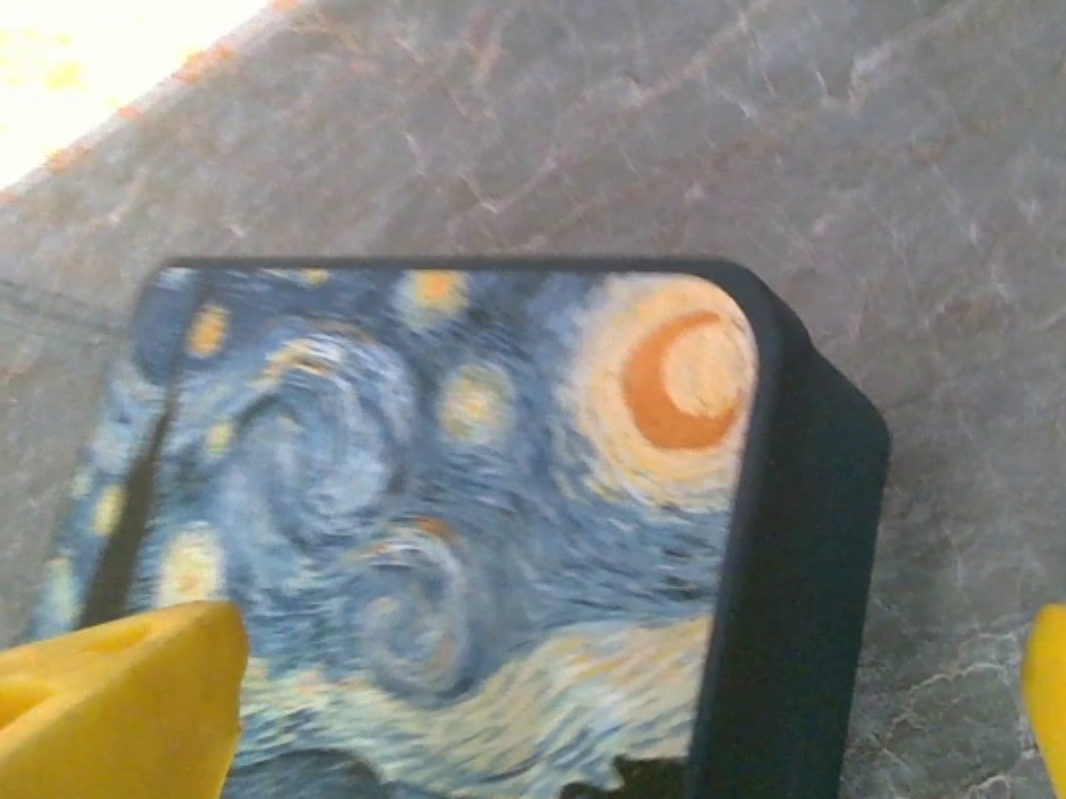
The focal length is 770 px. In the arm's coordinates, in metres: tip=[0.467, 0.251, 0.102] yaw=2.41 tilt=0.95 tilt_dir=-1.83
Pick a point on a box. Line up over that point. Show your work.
Box: pixel (453, 479)
Spot straight below the gripper: (652, 642)
Gap right in the image ≈ -0.036 m
Gap up in the image ≈ 0.024 m
Image right, in the arm's axes = (cos(yaw), sin(yaw)) = (cos(2.41), sin(2.41)) = (-0.744, 0.668)
Image up, in the arm's axes = (-sin(yaw), cos(yaw)) = (-0.668, -0.744)
Move = gap right × image right + gap up × image up = -0.036 × (-0.744, 0.668) + 0.024 × (-0.668, -0.744) = (0.011, -0.042) m
Goal = tip + move = (0.467, 0.251) + (0.011, -0.042) = (0.478, 0.209) m
Distance to move = √(0.011² + (-0.042)²) = 0.043 m
Lined up already (within 0.02 m)? 0.043 ≥ 0.02, so no
